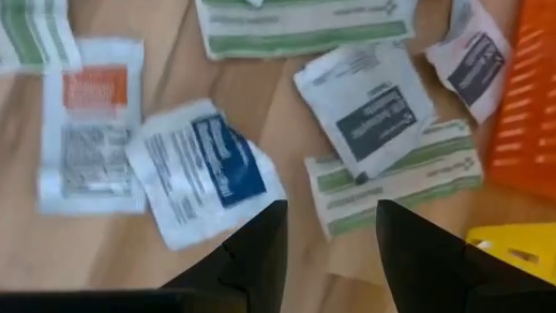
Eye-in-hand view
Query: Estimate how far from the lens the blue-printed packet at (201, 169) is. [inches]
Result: 5.2
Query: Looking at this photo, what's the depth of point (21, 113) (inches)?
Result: 4.9
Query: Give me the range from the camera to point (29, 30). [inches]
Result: 4.8
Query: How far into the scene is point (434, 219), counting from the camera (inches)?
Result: 6.3
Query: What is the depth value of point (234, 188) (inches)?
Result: 5.4
